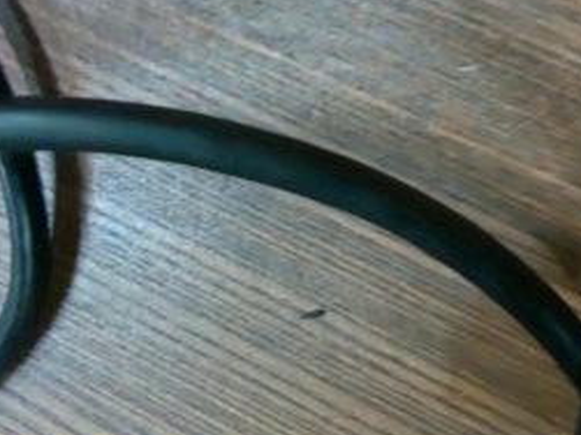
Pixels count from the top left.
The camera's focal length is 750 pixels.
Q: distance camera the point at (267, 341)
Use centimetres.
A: 12 centimetres
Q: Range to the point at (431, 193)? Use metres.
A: 0.10 metres
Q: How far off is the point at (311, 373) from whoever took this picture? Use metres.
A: 0.12 metres
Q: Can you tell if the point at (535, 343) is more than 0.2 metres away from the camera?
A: no
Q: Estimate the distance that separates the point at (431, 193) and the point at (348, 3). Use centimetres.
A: 3 centimetres
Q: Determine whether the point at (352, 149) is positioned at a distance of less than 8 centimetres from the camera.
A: no
